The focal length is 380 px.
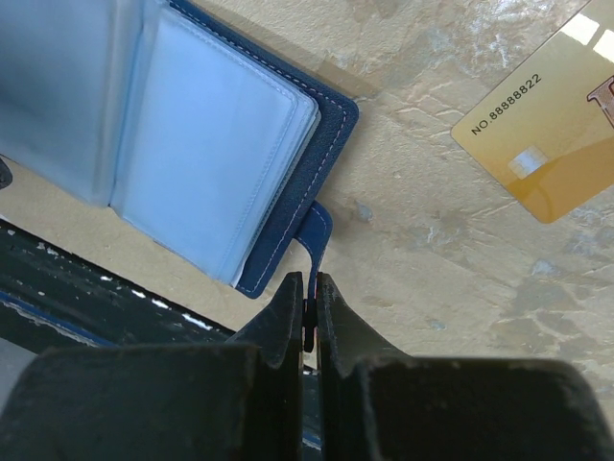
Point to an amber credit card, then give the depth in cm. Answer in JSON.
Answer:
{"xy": [542, 134], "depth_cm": 12.5}

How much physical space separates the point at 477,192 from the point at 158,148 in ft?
0.406

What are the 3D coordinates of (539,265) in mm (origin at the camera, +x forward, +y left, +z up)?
(152, -91, -12)

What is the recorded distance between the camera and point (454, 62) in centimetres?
11.9

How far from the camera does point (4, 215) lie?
207 millimetres

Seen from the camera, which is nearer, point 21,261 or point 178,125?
point 178,125

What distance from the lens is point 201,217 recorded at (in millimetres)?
160

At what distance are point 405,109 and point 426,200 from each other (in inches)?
1.44

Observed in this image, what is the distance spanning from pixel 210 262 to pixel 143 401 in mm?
143

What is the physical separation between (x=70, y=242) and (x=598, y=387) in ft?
0.928

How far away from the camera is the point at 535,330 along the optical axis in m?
0.170

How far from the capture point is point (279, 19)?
123mm

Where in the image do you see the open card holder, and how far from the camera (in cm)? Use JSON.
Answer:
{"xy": [174, 134], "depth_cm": 14.2}

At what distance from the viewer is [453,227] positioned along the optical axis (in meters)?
0.151

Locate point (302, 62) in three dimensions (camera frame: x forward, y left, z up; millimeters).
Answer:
(129, 4, 60)

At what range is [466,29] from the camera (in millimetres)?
113

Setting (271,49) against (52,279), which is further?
(52,279)

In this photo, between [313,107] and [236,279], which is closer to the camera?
[313,107]

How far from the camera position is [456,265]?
16.1cm

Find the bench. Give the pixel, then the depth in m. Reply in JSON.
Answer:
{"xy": [432, 250], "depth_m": 0.159}
